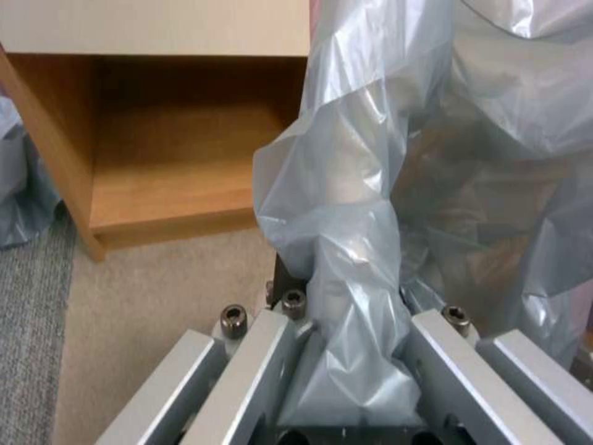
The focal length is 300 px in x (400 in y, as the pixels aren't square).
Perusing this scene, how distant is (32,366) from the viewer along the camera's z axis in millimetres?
405

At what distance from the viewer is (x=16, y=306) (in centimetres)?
43.3

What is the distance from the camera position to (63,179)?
14.64 inches

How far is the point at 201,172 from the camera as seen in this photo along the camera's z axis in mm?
518

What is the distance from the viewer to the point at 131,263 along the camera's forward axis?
48.9 cm

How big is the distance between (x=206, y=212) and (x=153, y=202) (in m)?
0.082

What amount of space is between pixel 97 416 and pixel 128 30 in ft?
1.178

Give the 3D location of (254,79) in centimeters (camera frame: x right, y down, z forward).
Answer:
(-9.2, -23.3, 66.0)

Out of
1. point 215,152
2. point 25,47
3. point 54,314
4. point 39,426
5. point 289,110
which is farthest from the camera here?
point 289,110

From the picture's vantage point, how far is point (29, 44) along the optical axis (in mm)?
269

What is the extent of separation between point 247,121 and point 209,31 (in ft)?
0.960

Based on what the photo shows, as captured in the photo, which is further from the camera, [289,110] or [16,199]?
[289,110]

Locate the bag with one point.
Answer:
[346, 346]

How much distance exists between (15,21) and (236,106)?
376 millimetres

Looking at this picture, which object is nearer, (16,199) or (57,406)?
(57,406)

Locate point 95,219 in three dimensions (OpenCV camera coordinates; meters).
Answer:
(-0.295, -0.003, 0.441)

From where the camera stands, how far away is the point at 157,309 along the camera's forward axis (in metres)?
0.465

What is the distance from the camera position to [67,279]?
461 millimetres
